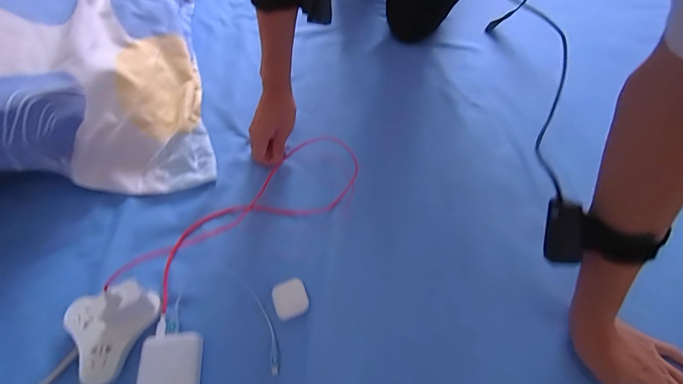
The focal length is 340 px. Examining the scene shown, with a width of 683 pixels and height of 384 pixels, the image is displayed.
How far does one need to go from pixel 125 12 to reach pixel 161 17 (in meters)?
0.059

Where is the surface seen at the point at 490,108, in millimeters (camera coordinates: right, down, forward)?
(277, -156, 632)

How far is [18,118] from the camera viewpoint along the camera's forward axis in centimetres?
45.3

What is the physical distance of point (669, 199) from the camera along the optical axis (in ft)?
1.006

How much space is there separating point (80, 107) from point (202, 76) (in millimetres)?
227

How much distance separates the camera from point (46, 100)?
464 millimetres

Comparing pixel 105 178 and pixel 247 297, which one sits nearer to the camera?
pixel 247 297

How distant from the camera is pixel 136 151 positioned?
543 millimetres

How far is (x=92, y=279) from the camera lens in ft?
1.560

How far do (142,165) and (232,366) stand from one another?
13.52 inches

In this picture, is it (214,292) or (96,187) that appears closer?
(214,292)

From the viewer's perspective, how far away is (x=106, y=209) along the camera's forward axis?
525 millimetres

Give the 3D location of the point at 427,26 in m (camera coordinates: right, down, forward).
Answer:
(0.197, -0.381, 0.783)

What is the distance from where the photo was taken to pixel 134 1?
609mm

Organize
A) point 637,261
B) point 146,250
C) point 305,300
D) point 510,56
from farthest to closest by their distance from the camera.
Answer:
point 510,56, point 146,250, point 305,300, point 637,261

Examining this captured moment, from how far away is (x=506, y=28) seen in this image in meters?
0.689

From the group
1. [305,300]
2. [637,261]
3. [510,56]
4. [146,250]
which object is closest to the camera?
[637,261]

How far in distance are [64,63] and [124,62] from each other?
7.8 cm

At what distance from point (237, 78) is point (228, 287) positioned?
411 mm

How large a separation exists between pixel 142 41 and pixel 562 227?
700 mm

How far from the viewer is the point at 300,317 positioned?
44.6 cm

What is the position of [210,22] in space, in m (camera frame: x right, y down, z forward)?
(-0.286, -0.369, 0.740)

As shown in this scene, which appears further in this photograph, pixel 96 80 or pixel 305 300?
pixel 96 80
